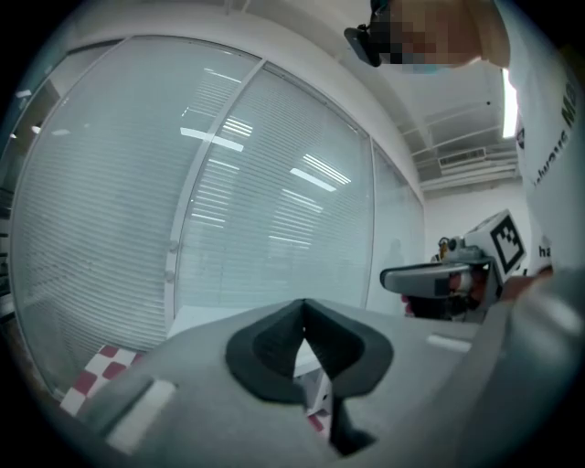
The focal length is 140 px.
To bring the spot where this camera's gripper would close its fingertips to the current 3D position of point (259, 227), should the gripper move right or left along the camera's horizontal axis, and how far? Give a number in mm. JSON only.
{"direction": "left", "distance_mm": 159}

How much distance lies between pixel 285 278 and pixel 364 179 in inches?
39.71

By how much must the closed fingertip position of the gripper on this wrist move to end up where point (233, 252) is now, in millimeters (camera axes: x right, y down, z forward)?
(-246, 22, 395)

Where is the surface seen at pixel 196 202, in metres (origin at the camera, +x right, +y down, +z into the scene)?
(-0.361, -0.113, 0.434)

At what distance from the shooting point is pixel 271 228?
60.0 cm

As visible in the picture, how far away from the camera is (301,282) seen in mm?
668

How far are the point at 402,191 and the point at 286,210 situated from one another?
6.133 feet

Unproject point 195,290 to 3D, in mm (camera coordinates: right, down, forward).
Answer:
(-361, 206, 414)

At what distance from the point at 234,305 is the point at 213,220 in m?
0.34

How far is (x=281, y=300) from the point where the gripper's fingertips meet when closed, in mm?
559

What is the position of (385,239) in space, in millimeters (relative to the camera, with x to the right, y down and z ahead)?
(875, 64, 1202)

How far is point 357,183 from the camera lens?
99.2 centimetres

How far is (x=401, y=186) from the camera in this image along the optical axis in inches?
62.68

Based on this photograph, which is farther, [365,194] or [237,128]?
[365,194]

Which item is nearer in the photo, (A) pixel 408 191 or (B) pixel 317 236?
(B) pixel 317 236

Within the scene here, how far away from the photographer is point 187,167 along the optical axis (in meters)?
0.41

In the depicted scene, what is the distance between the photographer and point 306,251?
0.69 meters

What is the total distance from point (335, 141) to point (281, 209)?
723mm

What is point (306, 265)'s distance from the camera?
2.272 feet

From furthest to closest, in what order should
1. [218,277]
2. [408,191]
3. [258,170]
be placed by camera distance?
1. [408,191]
2. [258,170]
3. [218,277]

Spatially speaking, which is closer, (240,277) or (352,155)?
(240,277)

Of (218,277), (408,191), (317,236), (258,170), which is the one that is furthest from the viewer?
(408,191)

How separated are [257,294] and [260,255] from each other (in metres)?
0.17

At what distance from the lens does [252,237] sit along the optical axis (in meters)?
0.55

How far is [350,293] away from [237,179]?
0.96 meters

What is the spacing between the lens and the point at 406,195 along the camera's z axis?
66.13 inches

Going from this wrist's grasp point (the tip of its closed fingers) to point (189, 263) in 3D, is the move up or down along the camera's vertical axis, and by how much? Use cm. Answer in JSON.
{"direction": "down", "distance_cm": 5.4}
